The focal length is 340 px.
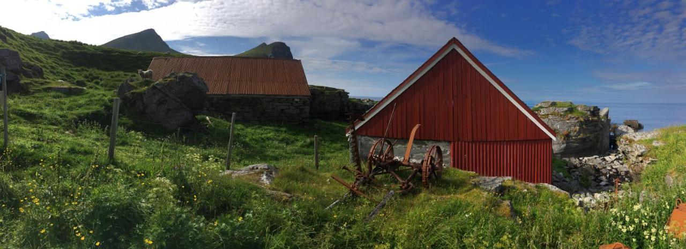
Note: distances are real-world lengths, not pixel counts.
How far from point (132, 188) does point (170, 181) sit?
554 millimetres

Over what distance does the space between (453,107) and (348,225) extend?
28.5ft

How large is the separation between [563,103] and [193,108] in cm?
2350

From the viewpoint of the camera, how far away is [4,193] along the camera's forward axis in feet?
17.7

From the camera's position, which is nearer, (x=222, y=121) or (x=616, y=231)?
(x=616, y=231)

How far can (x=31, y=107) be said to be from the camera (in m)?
14.1

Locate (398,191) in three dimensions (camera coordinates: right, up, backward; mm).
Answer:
(1172, -1427, -7090)

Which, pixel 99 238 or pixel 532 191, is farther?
pixel 532 191

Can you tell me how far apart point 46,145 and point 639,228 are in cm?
1315

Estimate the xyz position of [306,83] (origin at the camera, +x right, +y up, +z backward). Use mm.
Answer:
(-2722, 3105, -25250)

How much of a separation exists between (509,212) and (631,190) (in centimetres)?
400

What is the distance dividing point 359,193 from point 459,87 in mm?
7700

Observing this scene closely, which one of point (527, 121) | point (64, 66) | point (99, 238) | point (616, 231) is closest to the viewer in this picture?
point (99, 238)

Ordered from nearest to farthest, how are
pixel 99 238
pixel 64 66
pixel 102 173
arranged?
pixel 99 238, pixel 102 173, pixel 64 66

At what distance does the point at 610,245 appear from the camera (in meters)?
4.45

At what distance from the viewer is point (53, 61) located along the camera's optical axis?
1095 inches

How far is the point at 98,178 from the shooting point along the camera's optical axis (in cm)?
663

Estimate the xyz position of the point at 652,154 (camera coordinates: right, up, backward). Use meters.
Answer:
(16.28, -1.58, -17.66)

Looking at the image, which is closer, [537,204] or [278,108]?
[537,204]

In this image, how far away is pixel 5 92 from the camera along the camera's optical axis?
885 centimetres

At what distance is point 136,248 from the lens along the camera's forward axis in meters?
3.96

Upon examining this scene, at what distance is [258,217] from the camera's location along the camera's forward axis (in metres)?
5.18

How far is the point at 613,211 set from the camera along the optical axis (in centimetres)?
522
